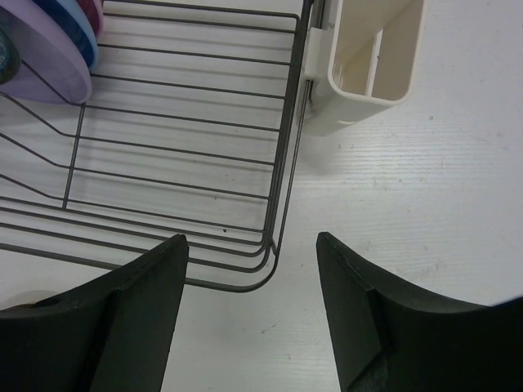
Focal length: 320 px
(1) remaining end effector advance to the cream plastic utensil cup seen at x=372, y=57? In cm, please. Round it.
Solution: 11 centimeters
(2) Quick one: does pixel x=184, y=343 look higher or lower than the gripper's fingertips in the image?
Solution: lower
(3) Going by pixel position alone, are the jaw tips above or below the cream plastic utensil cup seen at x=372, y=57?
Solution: below
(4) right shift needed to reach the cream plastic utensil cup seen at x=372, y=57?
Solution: yep
